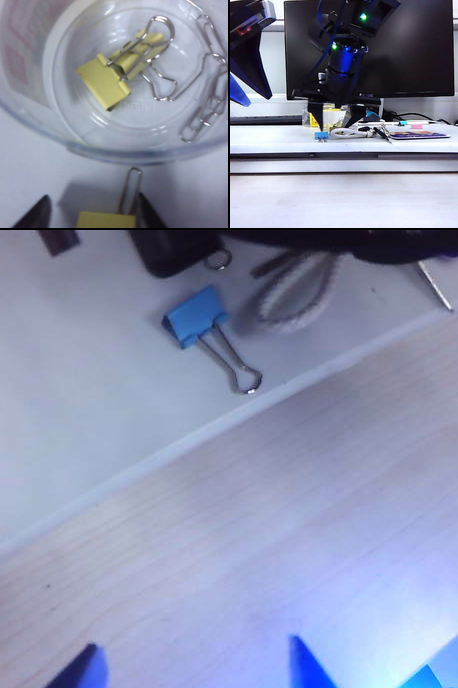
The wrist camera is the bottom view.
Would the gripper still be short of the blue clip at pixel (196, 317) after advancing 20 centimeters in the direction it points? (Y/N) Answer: N
